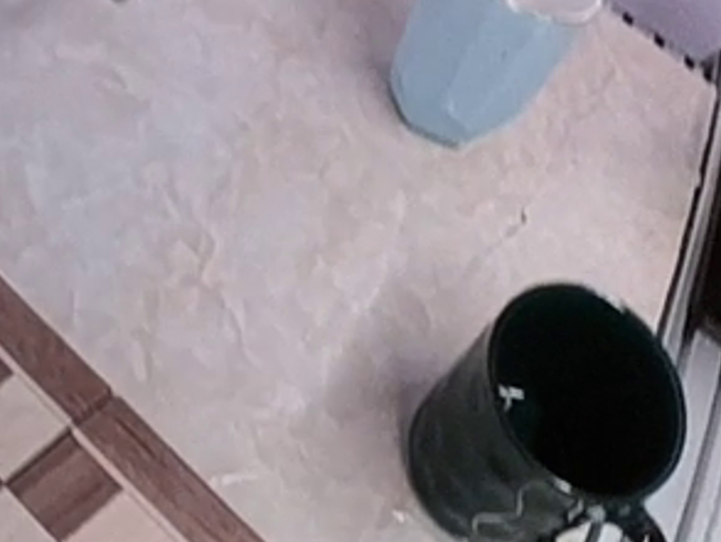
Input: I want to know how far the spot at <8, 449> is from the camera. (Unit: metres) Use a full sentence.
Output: From the lens, the spot at <8, 449> is about 0.282 metres away.
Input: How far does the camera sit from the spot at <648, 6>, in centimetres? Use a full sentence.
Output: The distance from the camera to the spot at <648, 6> is 69.1 centimetres.
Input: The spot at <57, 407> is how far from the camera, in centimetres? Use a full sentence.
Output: Measured from the camera, the spot at <57, 407> is 29.7 centimetres away.
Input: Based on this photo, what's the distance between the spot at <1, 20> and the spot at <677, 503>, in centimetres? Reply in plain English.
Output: Straight-line distance, the spot at <1, 20> to the spot at <677, 503>: 42.4 centimetres.
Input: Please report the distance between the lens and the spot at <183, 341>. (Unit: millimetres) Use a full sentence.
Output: The spot at <183, 341> lies at roughly 358 millimetres from the camera.
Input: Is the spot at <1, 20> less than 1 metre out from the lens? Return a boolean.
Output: True
